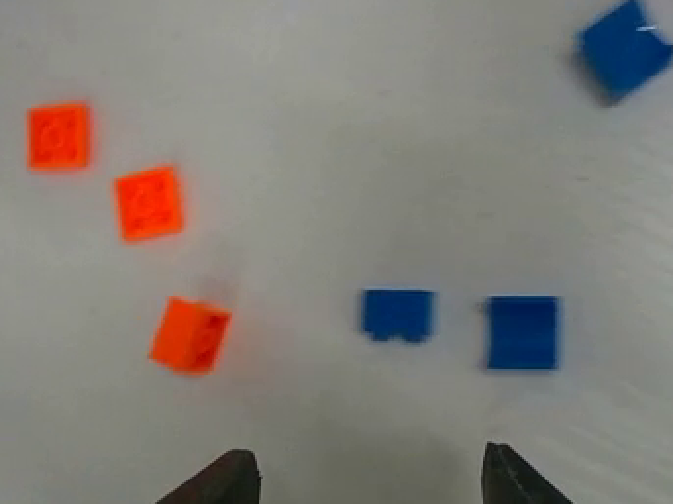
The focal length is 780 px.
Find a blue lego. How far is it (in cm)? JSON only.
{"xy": [624, 50], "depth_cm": 16.6}
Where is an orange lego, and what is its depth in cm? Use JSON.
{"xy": [59, 128], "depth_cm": 19.9}
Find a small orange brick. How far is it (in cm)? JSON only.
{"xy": [150, 201], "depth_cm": 19.5}
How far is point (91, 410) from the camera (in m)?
0.20
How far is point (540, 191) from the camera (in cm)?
17.6
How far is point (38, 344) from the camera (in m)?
0.20
